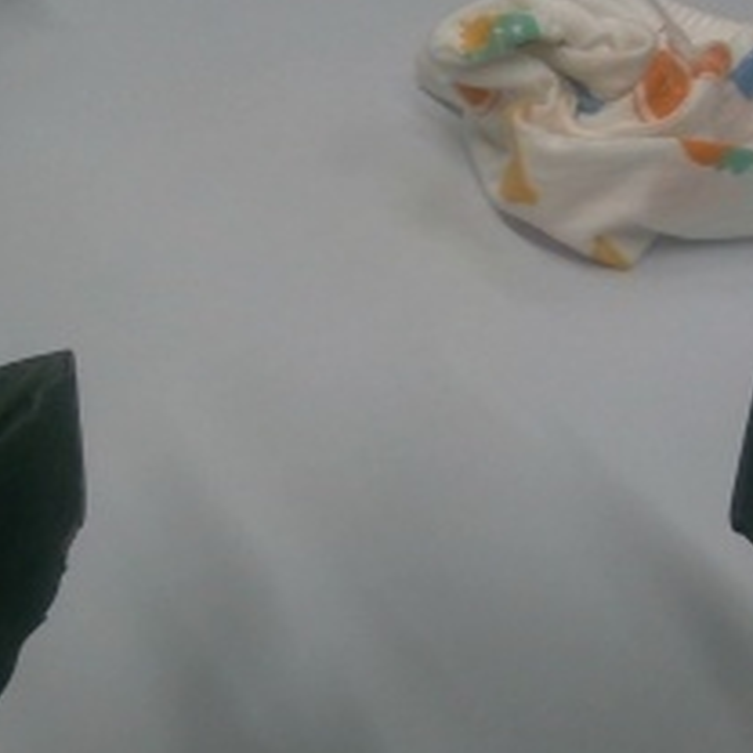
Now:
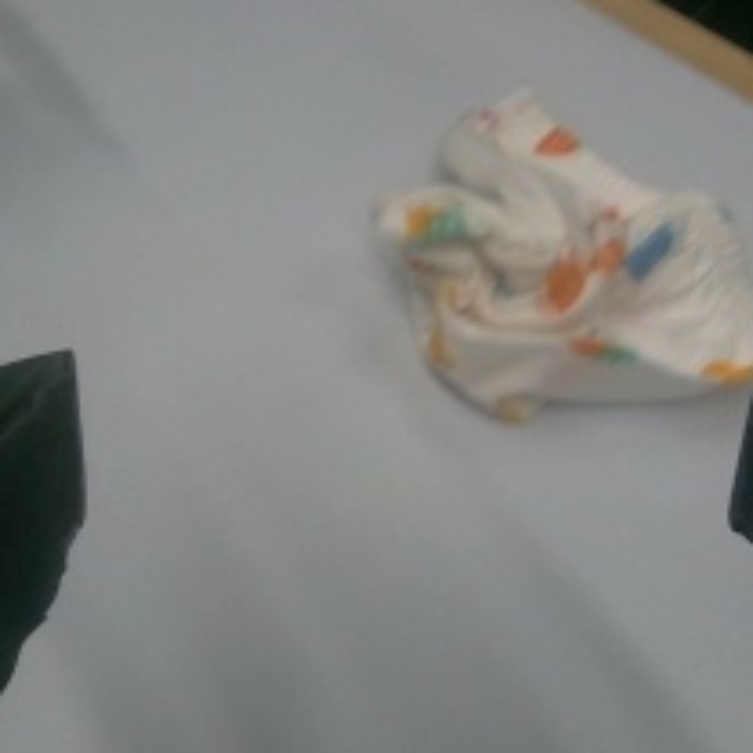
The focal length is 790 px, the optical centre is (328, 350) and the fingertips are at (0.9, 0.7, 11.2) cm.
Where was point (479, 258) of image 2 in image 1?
[555, 71]
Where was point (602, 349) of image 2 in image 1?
[724, 153]
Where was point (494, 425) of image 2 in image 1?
[590, 273]
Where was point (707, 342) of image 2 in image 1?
out of view
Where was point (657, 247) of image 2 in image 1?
out of view
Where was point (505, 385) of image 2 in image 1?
[601, 215]
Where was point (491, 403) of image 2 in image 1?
[586, 243]
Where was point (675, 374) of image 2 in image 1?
out of view
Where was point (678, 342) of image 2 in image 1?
out of view
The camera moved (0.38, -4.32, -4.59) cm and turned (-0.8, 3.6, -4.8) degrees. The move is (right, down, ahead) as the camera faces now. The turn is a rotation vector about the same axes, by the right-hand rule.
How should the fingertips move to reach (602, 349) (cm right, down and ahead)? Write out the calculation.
Match in image 1: (724, 153)
Lens distortion: small
Without the rotation = (724, 153) rotated by (0.8, -3.6, 4.8) degrees = (680, 178)
Disparity in y = 178 − 349 = -171 px
Pixels from centre = 178 − 350 = -172 px
Depth = (focal length × move down − pixels from centre × move ahead) ÷ disparity = (790 × (-4.32) − (-172) × (-4.59)) ÷ (-171) = (-3412.8 − 789.48) ÷ (-171) = -4202.28 ÷ (-171) = 24.6 cm
Right of the camera = (x − centre x) × depth ÷ focal length = (602 − 328) × 24.6 ÷ 790 = 8.5 cm
Down from the camera = (y − centre y) × depth ÷ focal length = (349 − 350) × 24.6 ÷ 790 = 0.0 cm
From the fingertips = (right, down, depth) − fingertips = (8.5, 0.0, 24.6) − (0.9, 0.7, 11.2) = (7.6, -0.7, 13.4) cm
Between the fingers? no
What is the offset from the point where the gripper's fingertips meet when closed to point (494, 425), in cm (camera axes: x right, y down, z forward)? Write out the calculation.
Match in image 1: (590, 273)
Lens distortion: small
Without the rotation = (590, 273) rotated by (0.8, -3.6, 4.8) degrees = (542, 283)
Disparity in y = 283 − 425 = -142 px
Pixels from centre = 283 − 350 = -67 px
Depth = (focal length × move down − pixels from centre × move ahead) ÷ disparity = (790 × (-4.32) − (-67) × (-4.59)) ÷ (-142) = (-3412.8 − 307.53) ÷ (-142) = -3720.33 ÷ (-142) = 26.2 cm
Right of the camera = (x − centre x) × depth ÷ focal length = (494 − 328) × 26.2 ÷ 790 = 5.5 cm
Down from the camera = (y − centre y) × depth ÷ focal length = (425 − 350) × 26.2 ÷ 790 = 2.5 cm
From the fingertips = (right, down, depth) − fingertips = (5.5, 2.5, 26.2) − (0.9, 0.7, 11.2) = (4.6, 1.8, 15.0) cm
Between the fingers? no
